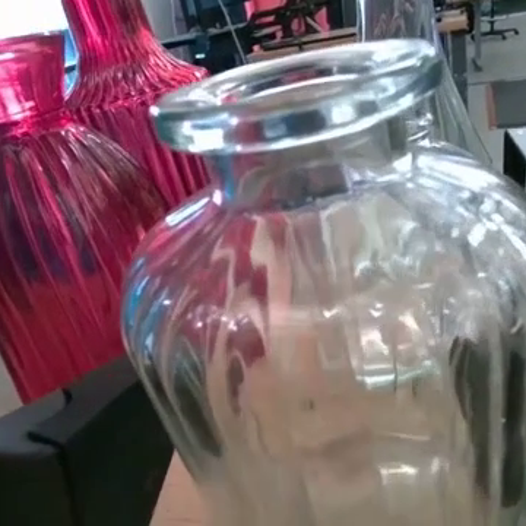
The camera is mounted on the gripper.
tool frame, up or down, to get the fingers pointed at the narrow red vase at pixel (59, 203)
up
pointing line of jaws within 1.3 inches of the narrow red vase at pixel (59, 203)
no
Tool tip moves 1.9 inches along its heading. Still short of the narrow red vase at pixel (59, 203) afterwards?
no
